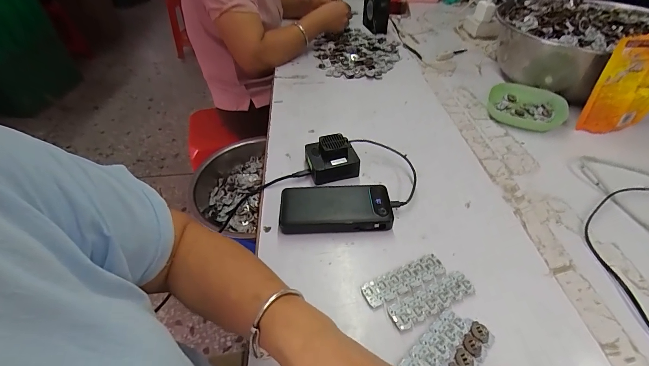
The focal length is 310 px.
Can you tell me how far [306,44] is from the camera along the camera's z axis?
2.932 ft

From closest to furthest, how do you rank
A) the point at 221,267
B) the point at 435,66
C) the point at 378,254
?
the point at 221,267 → the point at 378,254 → the point at 435,66

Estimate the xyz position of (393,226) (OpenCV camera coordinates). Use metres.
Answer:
(0.098, 0.061, 0.447)

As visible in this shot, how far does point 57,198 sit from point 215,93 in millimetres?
805

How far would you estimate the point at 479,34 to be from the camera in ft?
3.336

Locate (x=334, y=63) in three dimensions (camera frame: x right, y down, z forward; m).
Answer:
(0.026, -0.319, 0.844)

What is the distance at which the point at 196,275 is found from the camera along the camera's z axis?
11.32 inches

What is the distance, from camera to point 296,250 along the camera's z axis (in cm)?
42.1

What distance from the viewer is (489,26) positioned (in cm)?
99.5

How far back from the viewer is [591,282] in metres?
0.386

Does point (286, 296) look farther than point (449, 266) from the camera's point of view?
No

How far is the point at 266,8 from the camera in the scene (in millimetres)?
814

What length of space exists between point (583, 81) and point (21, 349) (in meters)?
0.891

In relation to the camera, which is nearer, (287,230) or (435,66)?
(287,230)

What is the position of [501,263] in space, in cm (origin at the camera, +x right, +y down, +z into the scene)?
(23.0, 10.4, 40.8)

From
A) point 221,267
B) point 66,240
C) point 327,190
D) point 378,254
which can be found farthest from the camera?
point 327,190

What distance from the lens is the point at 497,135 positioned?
61.7 cm

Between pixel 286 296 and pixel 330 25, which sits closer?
pixel 286 296

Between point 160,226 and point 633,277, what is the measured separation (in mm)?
550

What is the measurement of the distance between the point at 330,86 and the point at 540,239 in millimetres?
523

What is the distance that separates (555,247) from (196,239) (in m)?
0.452

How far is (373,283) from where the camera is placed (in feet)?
1.247

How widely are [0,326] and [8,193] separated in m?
0.074
